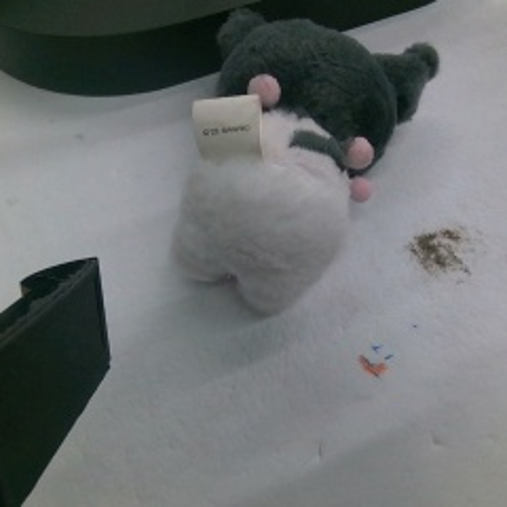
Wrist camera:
nearer item, the white label at pixel (229, 115) vs the grey plush at pixel (351, 87): the white label
object width the white label at pixel (229, 115): 1.6 cm
